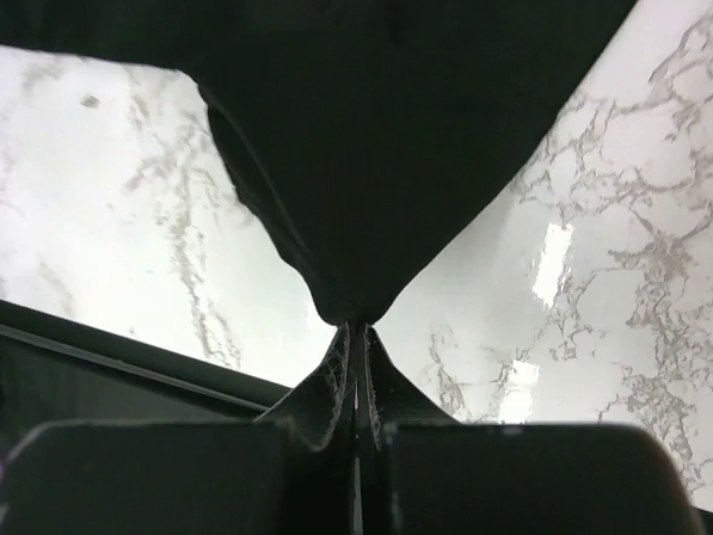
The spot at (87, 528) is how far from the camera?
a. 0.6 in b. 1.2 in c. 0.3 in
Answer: b. 1.2 in
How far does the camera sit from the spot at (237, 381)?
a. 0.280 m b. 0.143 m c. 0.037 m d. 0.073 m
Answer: a. 0.280 m
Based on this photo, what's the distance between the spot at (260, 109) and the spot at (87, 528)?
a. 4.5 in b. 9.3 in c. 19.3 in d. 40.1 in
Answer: b. 9.3 in
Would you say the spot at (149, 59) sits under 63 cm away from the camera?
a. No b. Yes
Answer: b. Yes
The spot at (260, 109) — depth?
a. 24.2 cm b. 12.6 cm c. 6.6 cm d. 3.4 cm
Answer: a. 24.2 cm
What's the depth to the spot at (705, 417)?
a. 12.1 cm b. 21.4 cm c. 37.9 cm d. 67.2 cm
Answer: b. 21.4 cm
